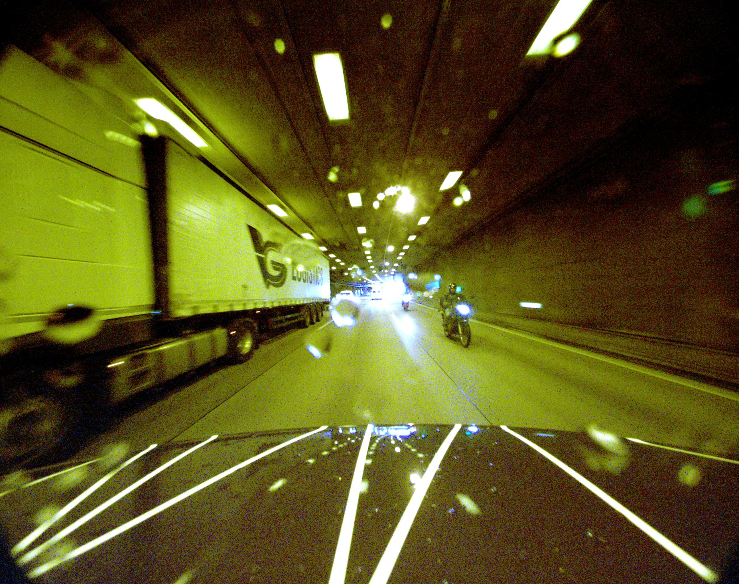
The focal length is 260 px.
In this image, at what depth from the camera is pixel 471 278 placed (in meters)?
16.7

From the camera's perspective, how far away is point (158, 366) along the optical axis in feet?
11.8

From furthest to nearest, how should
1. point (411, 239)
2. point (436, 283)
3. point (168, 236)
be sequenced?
1. point (436, 283)
2. point (411, 239)
3. point (168, 236)

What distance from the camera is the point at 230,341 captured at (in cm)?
540

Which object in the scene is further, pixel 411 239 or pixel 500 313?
pixel 411 239

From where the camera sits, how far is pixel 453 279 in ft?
68.5

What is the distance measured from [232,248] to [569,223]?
956 cm

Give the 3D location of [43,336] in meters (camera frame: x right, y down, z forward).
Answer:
(-2.90, 0.37, 2.29)

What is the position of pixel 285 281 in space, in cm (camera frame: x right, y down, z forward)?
(-285, -46, 865)

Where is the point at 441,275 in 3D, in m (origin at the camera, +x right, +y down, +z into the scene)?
(6.68, -1.84, 24.55)

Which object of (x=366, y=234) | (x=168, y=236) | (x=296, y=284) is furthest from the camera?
(x=366, y=234)

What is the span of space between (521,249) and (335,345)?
864cm

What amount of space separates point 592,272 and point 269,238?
9251 mm

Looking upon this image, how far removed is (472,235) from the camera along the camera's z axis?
15.7m

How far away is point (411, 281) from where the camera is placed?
170 ft

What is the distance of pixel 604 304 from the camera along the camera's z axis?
7071mm

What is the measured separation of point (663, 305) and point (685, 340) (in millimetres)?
775

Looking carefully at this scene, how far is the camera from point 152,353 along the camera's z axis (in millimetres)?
3765

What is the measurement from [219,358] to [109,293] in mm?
2433

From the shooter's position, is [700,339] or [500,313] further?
[500,313]

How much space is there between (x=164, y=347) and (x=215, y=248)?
1.90 meters

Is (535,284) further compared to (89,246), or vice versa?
(535,284)

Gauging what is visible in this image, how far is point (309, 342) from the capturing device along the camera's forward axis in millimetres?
8803
